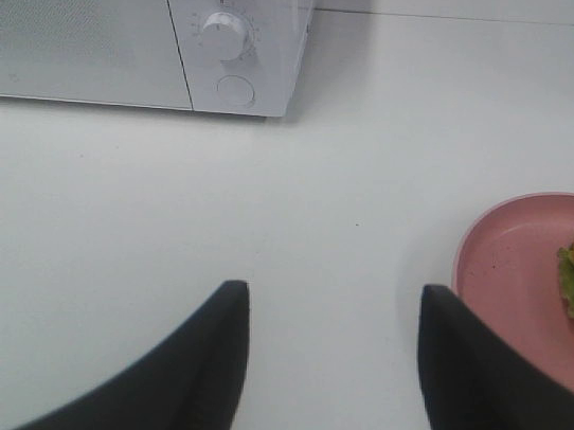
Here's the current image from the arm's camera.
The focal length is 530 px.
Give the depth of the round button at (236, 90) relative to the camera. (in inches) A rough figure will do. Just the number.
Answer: 20
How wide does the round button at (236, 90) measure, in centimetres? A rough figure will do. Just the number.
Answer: 3
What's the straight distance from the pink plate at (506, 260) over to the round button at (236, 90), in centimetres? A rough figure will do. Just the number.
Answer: 28
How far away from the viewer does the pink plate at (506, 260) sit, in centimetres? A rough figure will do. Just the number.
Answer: 41
